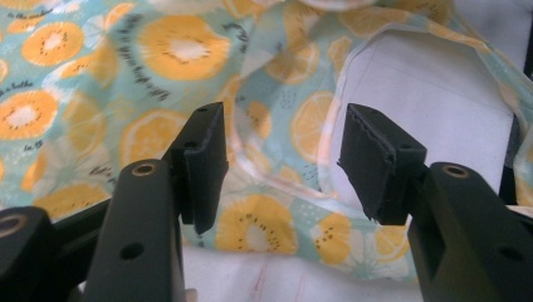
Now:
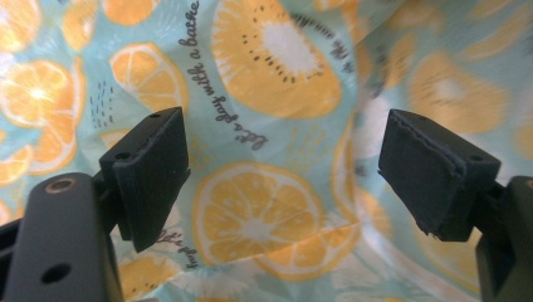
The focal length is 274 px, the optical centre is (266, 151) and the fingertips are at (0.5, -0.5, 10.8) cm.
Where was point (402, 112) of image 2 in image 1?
[357, 106]
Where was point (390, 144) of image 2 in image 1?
[347, 136]
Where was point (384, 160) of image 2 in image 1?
[343, 152]
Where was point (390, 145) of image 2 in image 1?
[347, 137]
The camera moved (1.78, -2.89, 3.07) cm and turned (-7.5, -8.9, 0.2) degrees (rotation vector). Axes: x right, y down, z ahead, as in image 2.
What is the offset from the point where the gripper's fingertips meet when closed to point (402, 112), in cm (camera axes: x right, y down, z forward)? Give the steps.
In image 1: (357, 106)
Lens distortion: small
Corrected for the turn = (357, 106) rotated by (7.5, 8.9, -0.2) degrees = (411, 63)
Parallax in y = 63 - 112 = -49 px
Pixels from centre = 63 - 151 = -88 px
Depth = (focal length * move down - pixels from centre * move ahead) / parallax = (274 * (-2.89) - (-88) * 3.07) / (-49) = (-791.86 - (-270.16)) / (-49) = -521.7 / (-49) = 10.6 cm
Right of the camera = (x - centre x) * depth / focal length = (402 - 266) * 10.6 / 274 = 5.3 cm
Down from the camera = (y - centre y) * depth / focal length = (112 - 151) * 10.6 / 274 = -1.5 cm
From the fingertips = (right, down, depth) - fingertips = (5.3, -1.5, 10.6) - (0.5, -0.5, 10.8) = (4.8, -1.0, -0.2) cm
Between the fingers? maybe
